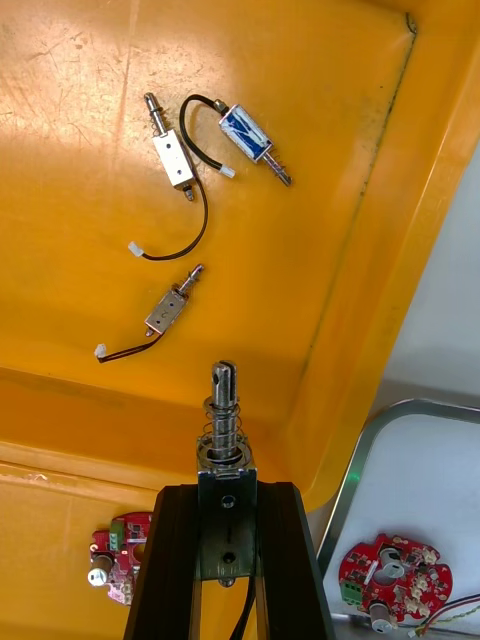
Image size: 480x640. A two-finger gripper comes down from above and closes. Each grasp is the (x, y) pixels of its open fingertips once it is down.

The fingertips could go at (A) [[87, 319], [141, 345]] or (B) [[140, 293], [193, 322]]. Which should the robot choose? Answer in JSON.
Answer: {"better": "B", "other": "misses"}

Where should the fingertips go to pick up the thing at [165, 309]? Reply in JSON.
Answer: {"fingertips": [[155, 277], [200, 310]]}

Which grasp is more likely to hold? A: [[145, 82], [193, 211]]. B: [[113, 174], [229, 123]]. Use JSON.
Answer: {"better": "A", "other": "blocked"}

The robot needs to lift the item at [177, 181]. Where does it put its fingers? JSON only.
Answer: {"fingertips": [[143, 78], [200, 211]]}

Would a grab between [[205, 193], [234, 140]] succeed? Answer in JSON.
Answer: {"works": true}

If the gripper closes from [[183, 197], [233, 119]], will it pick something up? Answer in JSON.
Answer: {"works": true}

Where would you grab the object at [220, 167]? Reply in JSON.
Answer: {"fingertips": [[198, 200], [237, 129]]}

